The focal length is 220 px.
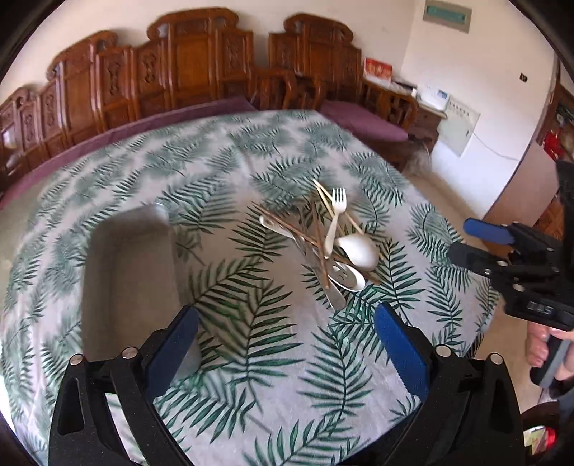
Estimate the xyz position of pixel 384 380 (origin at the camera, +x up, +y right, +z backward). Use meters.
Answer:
(-0.152, 0.108, -0.193)

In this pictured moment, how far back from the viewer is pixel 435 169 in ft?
4.82

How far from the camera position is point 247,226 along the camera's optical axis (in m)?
0.31

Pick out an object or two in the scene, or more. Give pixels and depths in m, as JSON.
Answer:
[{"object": "grey rectangular tray", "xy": [129, 279], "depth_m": 0.231}, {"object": "white fork", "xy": [337, 208], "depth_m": 0.352}]

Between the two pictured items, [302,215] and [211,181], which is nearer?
[302,215]

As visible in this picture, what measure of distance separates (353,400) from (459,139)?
72.97 inches

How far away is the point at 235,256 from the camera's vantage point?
0.28 meters

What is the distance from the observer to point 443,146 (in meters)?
1.32

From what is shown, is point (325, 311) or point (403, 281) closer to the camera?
point (325, 311)

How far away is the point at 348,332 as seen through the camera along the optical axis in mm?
229

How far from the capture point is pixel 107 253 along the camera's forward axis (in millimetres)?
235

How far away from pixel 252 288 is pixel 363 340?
0.14m

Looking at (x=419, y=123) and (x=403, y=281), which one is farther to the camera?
(x=419, y=123)

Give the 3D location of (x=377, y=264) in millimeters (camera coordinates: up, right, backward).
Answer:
(-30, 130, -296)

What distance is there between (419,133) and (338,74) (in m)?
0.71

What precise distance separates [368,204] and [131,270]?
397 mm

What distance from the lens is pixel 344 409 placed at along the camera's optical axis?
0.567 feet

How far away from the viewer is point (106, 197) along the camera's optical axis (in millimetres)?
322
